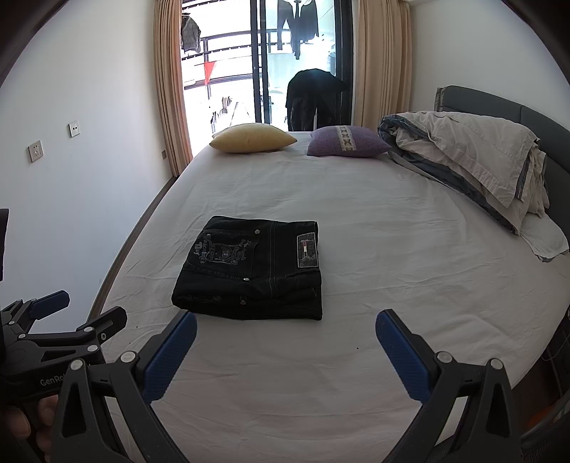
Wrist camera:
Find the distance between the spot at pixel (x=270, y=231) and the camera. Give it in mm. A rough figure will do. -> 509
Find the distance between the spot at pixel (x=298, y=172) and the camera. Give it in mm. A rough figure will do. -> 804
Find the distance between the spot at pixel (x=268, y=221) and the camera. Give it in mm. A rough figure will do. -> 537
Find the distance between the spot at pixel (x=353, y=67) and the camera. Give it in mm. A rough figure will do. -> 1884
